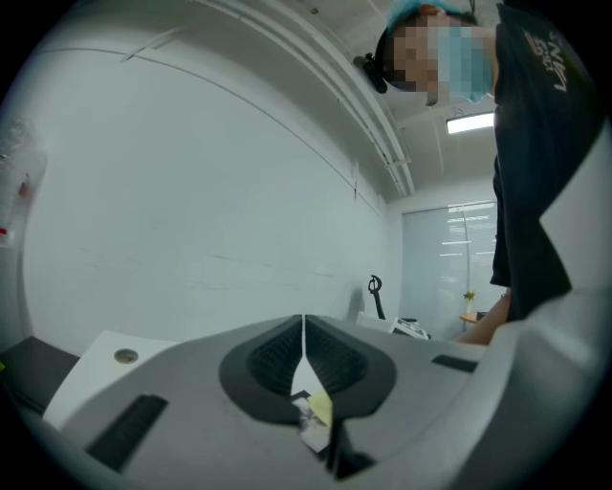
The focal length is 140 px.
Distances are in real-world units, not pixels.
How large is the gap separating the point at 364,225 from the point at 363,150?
152.1 centimetres

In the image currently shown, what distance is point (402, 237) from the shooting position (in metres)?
2.375

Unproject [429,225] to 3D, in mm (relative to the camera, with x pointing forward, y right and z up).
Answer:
(2078, 2183, 335)

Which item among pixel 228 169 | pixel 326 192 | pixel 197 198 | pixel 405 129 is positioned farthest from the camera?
pixel 405 129

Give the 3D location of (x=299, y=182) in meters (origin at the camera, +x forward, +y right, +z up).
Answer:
(1.086, -0.050, 0.491)

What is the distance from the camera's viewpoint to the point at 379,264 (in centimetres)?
214.9

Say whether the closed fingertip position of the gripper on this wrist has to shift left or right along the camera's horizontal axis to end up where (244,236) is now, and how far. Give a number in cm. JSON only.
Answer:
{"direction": "left", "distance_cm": 35.1}

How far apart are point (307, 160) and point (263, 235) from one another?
31.95 inches

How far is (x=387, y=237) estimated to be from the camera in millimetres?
2535

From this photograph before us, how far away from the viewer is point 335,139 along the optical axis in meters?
1.584

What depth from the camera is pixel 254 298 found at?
0.771m

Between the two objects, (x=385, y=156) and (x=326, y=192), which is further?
(x=385, y=156)

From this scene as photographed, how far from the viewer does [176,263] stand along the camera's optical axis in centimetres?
52.2

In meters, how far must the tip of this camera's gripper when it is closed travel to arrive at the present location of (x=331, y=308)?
1.265

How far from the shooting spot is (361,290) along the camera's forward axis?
1674 mm

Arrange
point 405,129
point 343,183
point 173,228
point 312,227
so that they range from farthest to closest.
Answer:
point 405,129 → point 343,183 → point 312,227 → point 173,228

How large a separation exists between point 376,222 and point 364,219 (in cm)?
47.1

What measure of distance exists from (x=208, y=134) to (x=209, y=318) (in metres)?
1.006

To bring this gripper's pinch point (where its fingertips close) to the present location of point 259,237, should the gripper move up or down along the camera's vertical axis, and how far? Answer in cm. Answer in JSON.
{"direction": "up", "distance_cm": 9.2}

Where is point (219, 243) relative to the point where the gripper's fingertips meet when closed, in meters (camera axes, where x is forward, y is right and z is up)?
(0.559, -0.448, 0.057)

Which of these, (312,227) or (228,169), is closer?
(228,169)

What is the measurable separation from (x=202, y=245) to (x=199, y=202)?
21.5cm

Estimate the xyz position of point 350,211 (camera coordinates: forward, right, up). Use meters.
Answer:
(1.608, 0.514, 0.375)

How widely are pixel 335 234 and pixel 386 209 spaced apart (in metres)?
2.018

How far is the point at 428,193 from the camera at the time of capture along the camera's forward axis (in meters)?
2.143

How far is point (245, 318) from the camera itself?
71.7cm

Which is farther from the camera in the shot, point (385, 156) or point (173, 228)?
point (385, 156)
